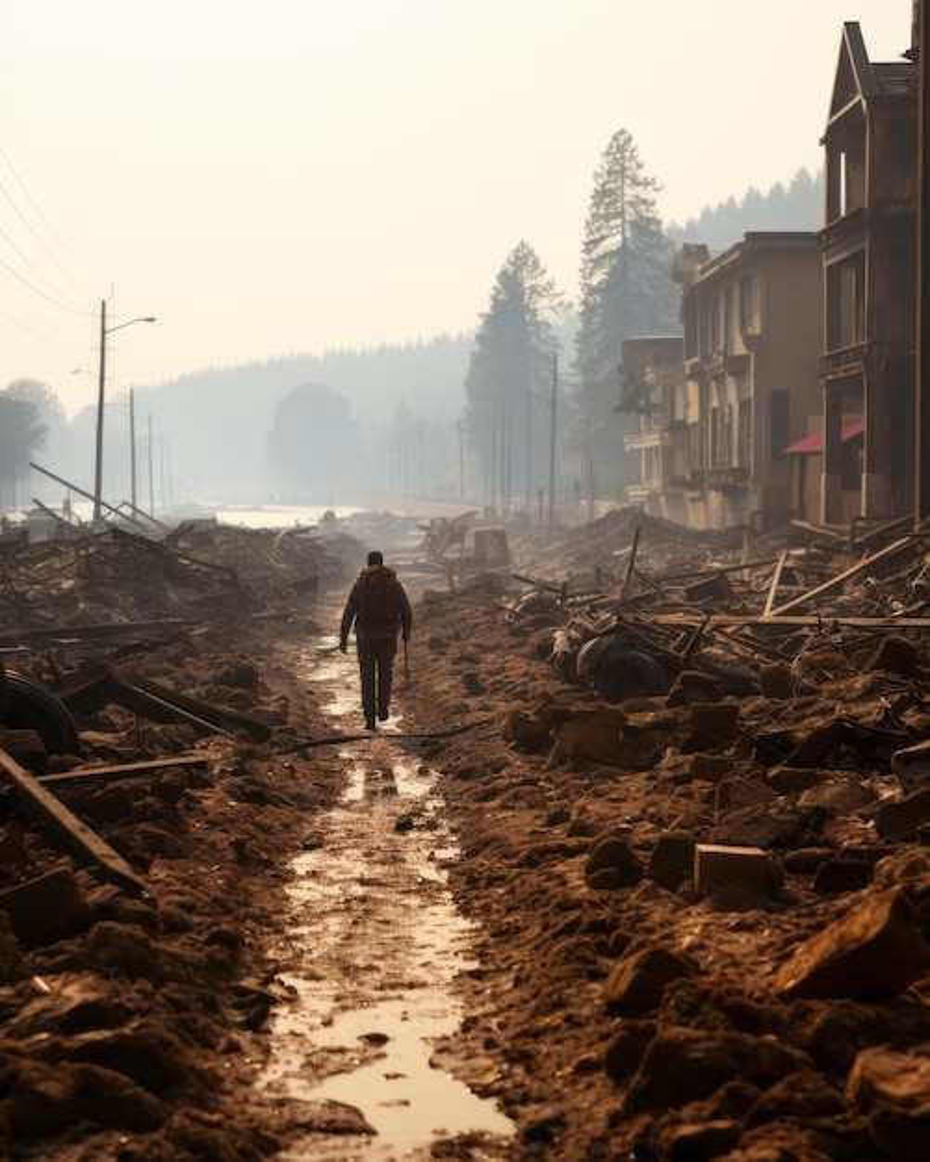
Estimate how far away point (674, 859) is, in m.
9.594
